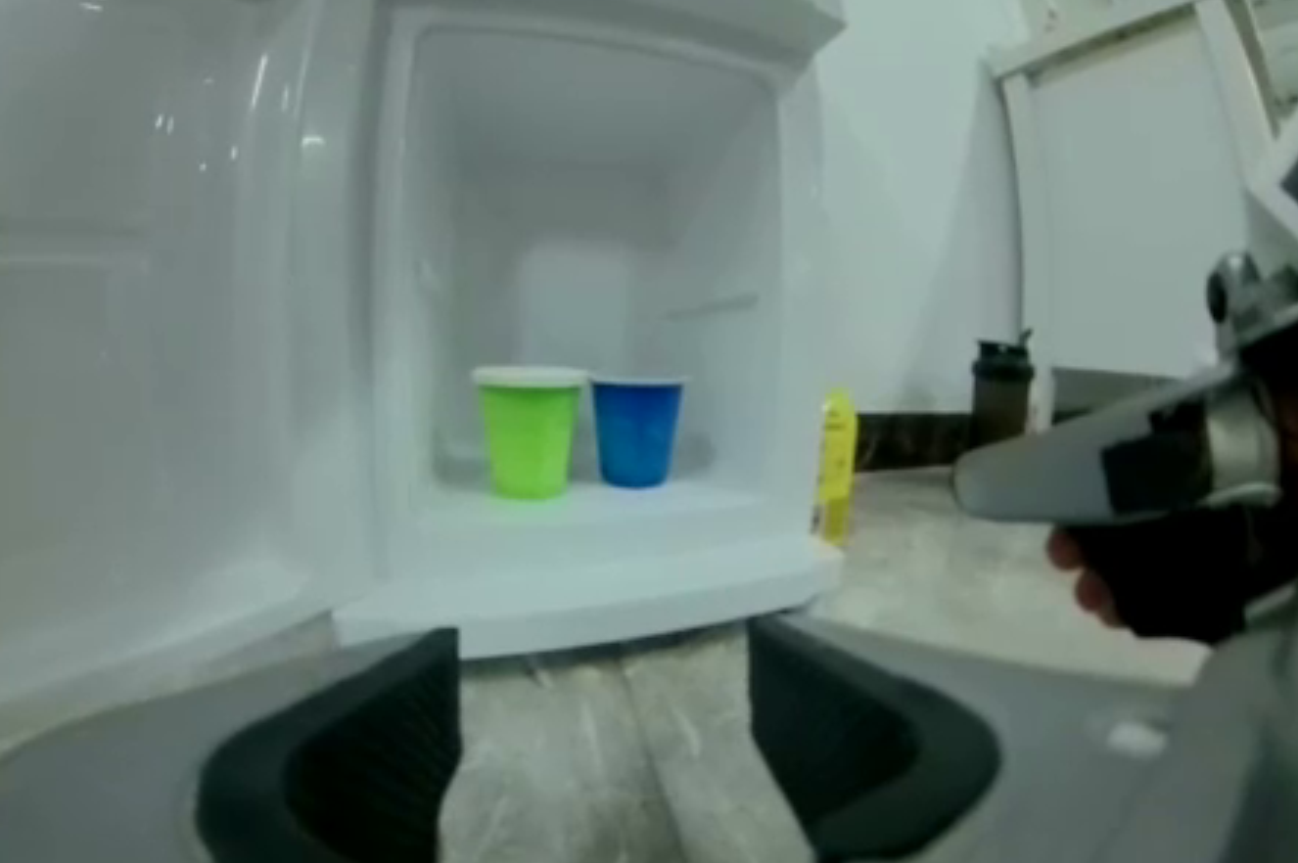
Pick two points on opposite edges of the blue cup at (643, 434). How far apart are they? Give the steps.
Real size ≈ 5.4 cm
Edge pixels: (594, 434), (676, 434)
Apparent size = 676 − 594 = 82 px
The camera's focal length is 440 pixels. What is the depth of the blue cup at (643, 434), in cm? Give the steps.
Distance from the camera = focal length × real size ÷ apparent size = 440 × 5.4 ÷ 82 = 29.0 cm
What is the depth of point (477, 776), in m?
0.15
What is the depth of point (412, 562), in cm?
21.3
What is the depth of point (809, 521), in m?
0.27
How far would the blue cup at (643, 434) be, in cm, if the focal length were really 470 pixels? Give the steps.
Distance from the camera = focal length × real size ÷ apparent size = 470 × 5.4 ÷ 82 = 31.0 cm
